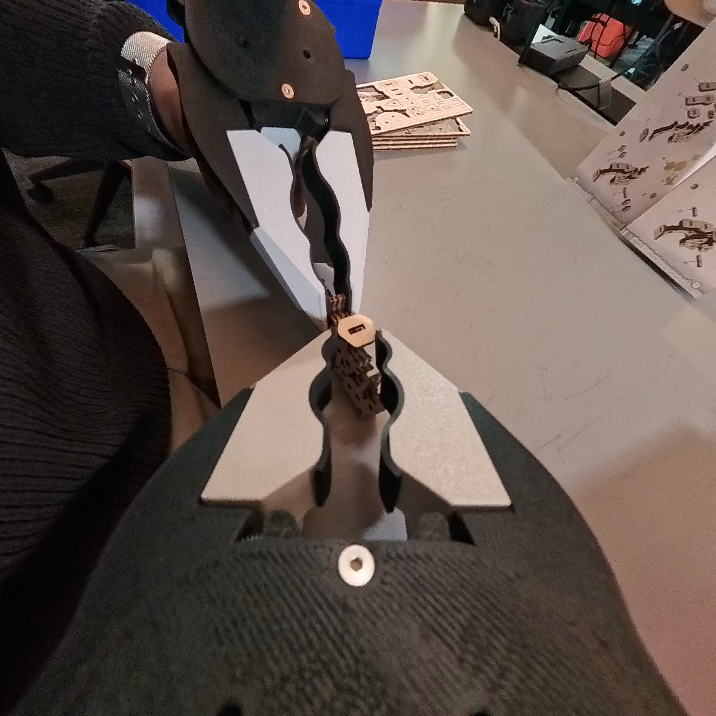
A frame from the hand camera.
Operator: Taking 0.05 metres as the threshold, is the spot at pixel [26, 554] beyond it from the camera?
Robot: Yes
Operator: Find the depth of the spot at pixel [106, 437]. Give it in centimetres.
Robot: 16.7 centimetres
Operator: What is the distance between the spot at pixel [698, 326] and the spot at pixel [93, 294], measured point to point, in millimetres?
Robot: 474 millimetres
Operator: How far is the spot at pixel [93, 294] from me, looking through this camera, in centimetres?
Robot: 21.4 centimetres
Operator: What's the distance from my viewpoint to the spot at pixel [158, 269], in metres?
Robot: 0.298 metres
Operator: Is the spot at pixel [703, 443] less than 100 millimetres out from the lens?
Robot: No
